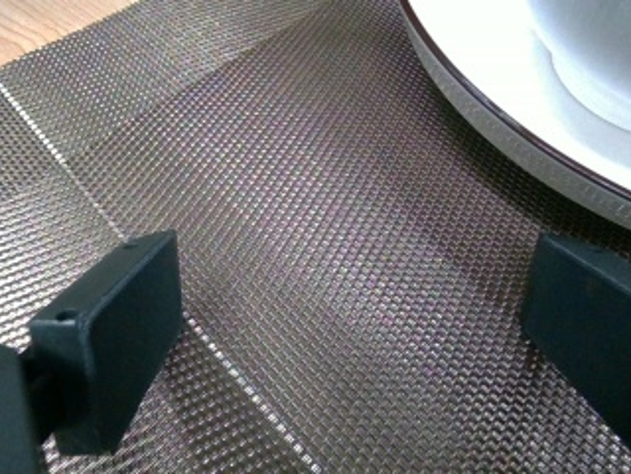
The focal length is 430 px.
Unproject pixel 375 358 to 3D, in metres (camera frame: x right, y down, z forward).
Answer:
(0.014, 0.028, 0.100)

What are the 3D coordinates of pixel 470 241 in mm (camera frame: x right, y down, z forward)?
(41, 1, 114)

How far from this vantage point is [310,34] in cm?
14.9

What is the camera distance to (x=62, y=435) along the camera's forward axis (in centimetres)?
6.3

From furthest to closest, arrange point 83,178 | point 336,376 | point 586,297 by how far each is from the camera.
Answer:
point 83,178, point 336,376, point 586,297

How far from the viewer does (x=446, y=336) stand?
0.10 metres

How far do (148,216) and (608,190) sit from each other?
0.11 metres

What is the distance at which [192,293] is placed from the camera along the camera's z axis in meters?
0.11

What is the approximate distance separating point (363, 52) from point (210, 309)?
0.325 ft

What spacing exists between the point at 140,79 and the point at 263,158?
0.05m

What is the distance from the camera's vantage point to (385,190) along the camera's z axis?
0.12 m

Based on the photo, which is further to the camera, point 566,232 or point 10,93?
point 10,93

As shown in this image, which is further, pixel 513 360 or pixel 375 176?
pixel 375 176

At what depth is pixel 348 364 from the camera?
3.91 inches

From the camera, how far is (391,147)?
12.7cm

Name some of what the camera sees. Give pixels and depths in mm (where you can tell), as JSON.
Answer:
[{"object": "placemat", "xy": [286, 198], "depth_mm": 119}, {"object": "plate", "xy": [503, 97]}]

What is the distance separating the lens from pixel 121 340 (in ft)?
0.22

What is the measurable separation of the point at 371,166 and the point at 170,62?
7.7cm
